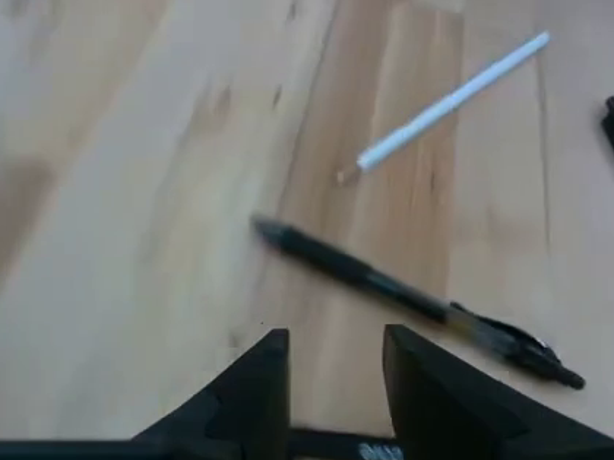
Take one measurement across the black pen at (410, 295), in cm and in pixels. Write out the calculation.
Physical size ≈ 14.2 cm
Edges: (254, 219), (584, 380)
Size in the image = √((584 − 254)² + (380 − 219)²) = 367 px
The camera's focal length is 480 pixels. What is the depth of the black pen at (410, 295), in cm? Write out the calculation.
Depth = focal length × physical size ÷ size in the image = 480 × 14.2 ÷ 367 = 18.6 cm
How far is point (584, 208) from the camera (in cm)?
22.3
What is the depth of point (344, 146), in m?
0.23
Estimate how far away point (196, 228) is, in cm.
20.4
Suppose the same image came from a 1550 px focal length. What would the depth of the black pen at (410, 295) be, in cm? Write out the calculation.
Depth = focal length × physical size ÷ size in the image = 1550 × 14.2 ÷ 367 = 60.0 cm
